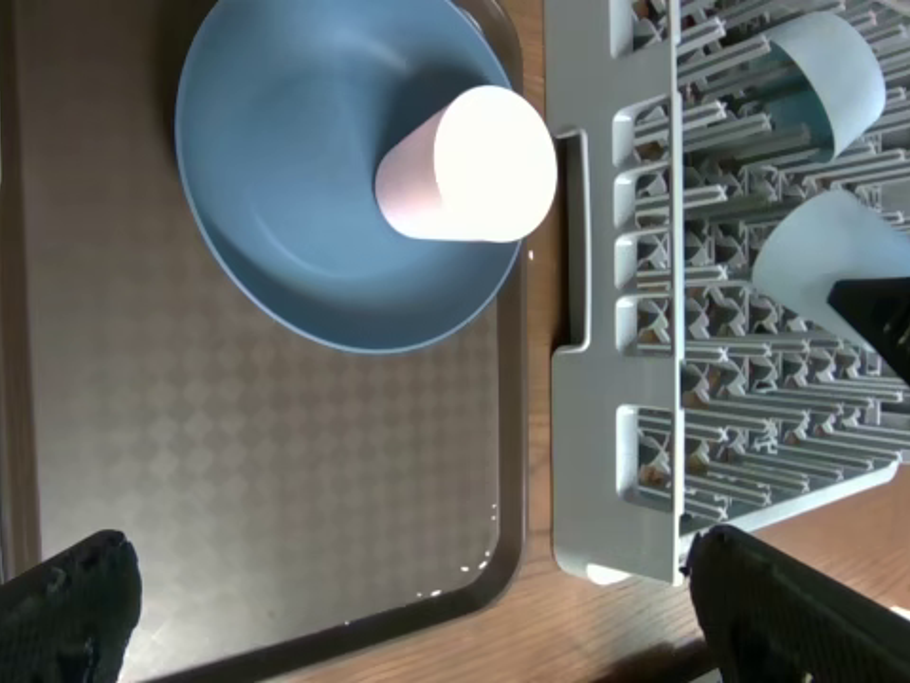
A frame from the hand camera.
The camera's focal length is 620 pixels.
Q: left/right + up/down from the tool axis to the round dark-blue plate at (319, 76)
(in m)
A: 0.051 meters left / 0.054 meters up
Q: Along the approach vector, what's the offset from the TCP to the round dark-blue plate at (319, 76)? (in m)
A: roughly 0.304 meters
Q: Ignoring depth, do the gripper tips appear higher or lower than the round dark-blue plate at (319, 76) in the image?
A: lower
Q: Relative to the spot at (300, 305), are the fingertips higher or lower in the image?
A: lower
